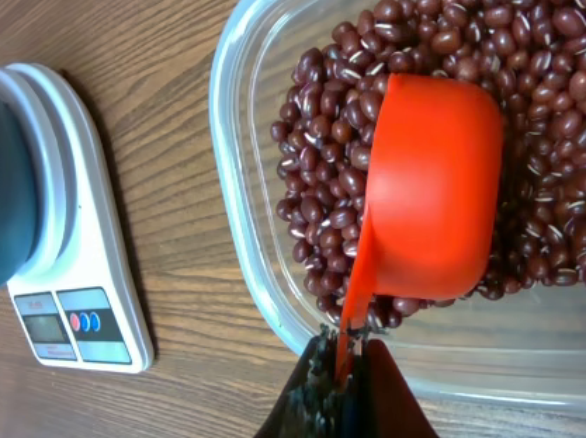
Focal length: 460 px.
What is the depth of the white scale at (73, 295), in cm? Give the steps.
Real span ≈ 21.4 cm
Opposite edges: (15, 63), (93, 368)
Apparent span = √((93 - 15)² + (368 - 63)²) = 315 px
Depth = focal length × real span / apparent span = 460 × 21.4 / 315 = 31.3 cm
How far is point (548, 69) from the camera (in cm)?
12.0
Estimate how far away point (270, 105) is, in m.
0.143
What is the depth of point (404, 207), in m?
0.098
